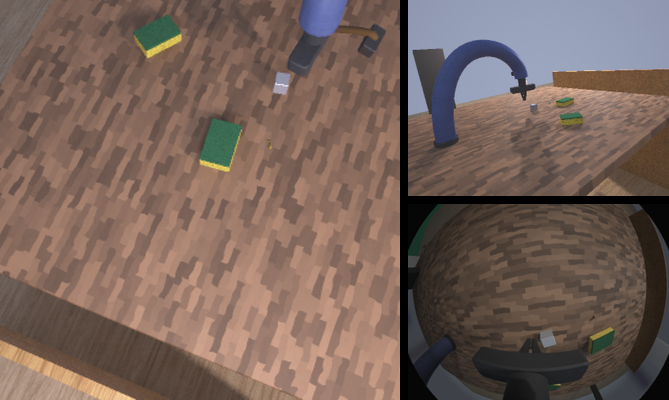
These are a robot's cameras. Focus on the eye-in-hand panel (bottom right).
### Estimate depth: the sponge at column 601, row 340.
Options: 15 centimeters | 10 centimeters | 21 centimeters
21 centimeters

### For a straight-on approach to the sponge at column 601, row 340, what lateral and vertical repositioning does the gripper need first?
Options: 21 centimeters to the left, 6 centimeters down | 21 centimeters to the right, 6 centimeters up | 21 centimeters to the left, 6 centimeters up | 21 centimeters to the right, 6 centimeters down
21 centimeters to the right, 6 centimeters down

### How much more forward travel do the fingers need to be level with the block at column 547, row 338?
Options: 3 centimeters | 4 centimeters
3 centimeters

### The block at column 547, row 338 — left of the gripper or not?
Options: No | Yes
No

